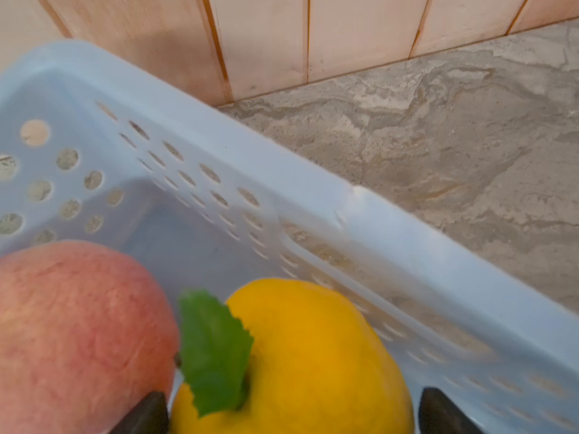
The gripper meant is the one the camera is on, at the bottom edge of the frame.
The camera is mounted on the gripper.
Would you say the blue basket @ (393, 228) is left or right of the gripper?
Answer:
right
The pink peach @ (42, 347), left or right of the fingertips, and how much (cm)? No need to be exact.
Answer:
left by 7 centimetres
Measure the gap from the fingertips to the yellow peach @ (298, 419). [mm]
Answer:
30 millimetres
